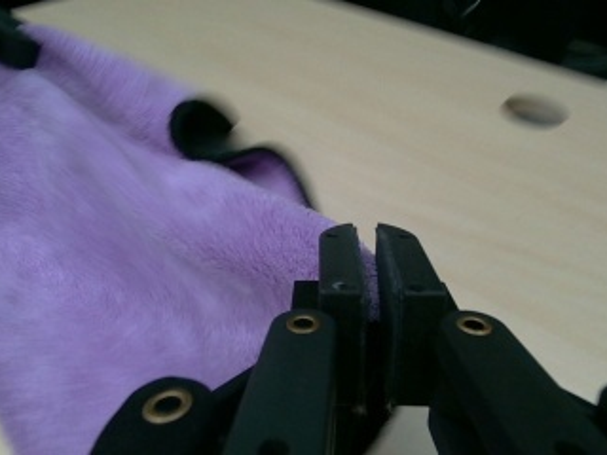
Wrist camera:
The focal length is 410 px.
the towel @ (84, 247) camera depth	22 cm
distance camera to the spot at pixel (139, 272)	21 cm
more distant of the spot at pixel (370, 101) / the spot at pixel (600, 366)	the spot at pixel (370, 101)
the spot at pixel (183, 304) depth value	20 cm
camera range to the spot at pixel (220, 239)	21 cm
